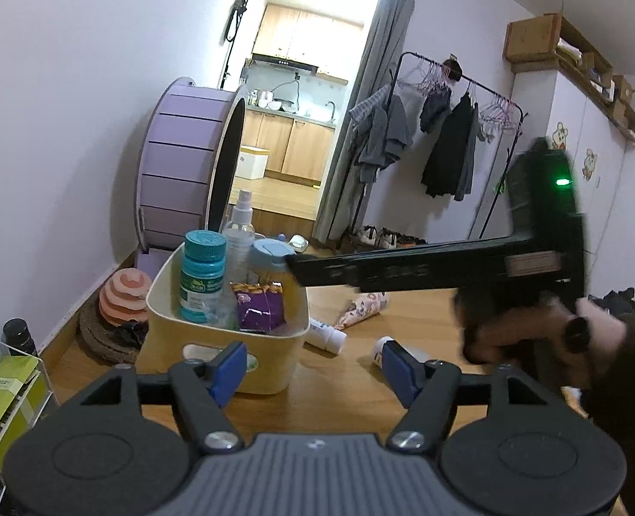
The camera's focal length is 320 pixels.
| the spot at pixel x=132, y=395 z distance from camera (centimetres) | 6.9 |
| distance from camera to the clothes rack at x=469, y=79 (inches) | 68.2 |
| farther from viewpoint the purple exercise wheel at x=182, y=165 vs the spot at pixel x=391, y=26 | spot at pixel x=391, y=26 |
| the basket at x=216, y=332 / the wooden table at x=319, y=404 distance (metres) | 0.117 |
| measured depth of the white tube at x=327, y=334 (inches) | 13.0 |
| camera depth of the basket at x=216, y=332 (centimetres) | 21.7 |
